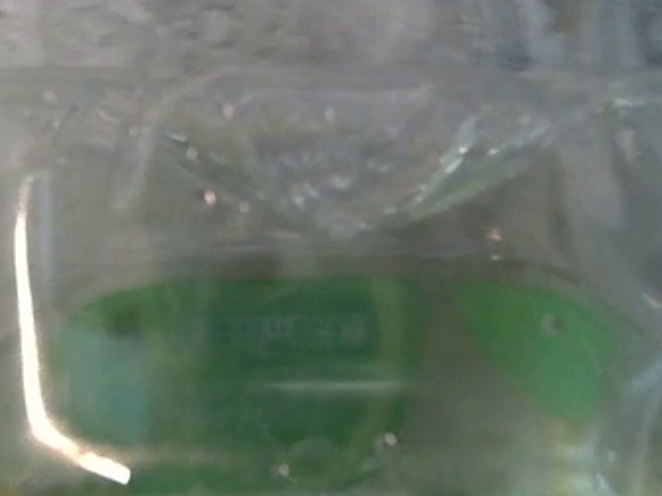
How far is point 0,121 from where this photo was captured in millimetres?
88

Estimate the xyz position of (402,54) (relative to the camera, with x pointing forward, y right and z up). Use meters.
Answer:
(0.091, 0.009, 0.023)

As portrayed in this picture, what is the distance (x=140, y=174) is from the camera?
0.294 ft

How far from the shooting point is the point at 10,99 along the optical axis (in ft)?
0.29

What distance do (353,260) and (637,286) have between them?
0.119 ft

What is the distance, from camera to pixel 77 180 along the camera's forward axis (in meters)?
0.09

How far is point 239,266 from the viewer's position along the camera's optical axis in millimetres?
89

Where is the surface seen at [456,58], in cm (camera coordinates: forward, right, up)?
(9.1, 1.5, 2.3)

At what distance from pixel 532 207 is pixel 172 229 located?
4.4 cm

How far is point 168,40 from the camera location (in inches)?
3.45

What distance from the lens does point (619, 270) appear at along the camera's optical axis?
0.10 metres

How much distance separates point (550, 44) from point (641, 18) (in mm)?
12

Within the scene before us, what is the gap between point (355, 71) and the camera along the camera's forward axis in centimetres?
9.0

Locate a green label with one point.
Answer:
(357,345)

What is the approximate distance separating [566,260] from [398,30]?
35 millimetres
